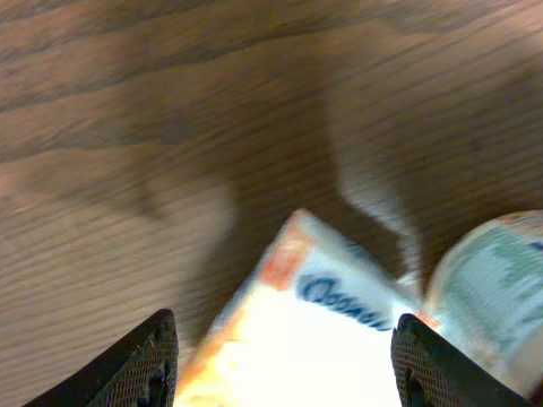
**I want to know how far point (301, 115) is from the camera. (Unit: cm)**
Its depth is about 11.6 centimetres.

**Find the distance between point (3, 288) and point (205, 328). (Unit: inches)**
I'd say 2.9 inches.

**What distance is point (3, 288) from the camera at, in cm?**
It's about 13.8 centimetres away.

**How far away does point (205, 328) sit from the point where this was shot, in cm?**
The depth is 13.9 centimetres.

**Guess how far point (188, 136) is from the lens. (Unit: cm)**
Close to 11.9 centimetres.

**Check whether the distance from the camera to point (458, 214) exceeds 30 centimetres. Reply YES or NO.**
NO

